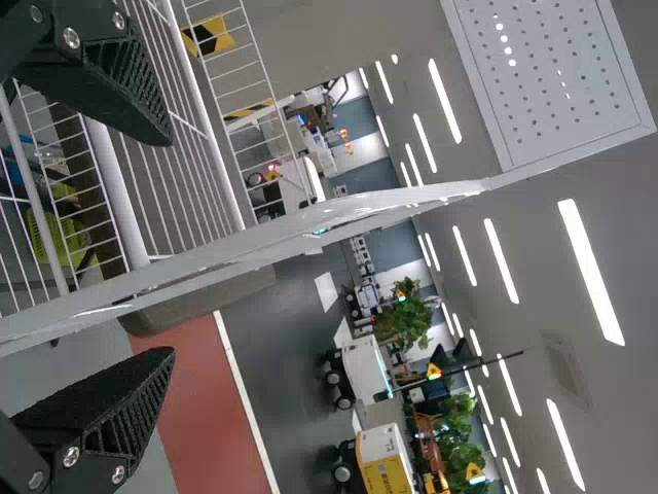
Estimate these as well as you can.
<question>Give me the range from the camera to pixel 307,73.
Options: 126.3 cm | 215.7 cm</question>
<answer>215.7 cm</answer>
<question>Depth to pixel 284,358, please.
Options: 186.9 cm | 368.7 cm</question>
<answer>368.7 cm</answer>
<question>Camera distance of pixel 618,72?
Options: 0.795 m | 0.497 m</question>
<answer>0.497 m</answer>
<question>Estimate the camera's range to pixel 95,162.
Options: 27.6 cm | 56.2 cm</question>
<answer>56.2 cm</answer>
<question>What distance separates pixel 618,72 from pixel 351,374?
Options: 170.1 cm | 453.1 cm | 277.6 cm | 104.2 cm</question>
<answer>453.1 cm</answer>
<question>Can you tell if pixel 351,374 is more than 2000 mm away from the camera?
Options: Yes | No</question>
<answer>Yes</answer>
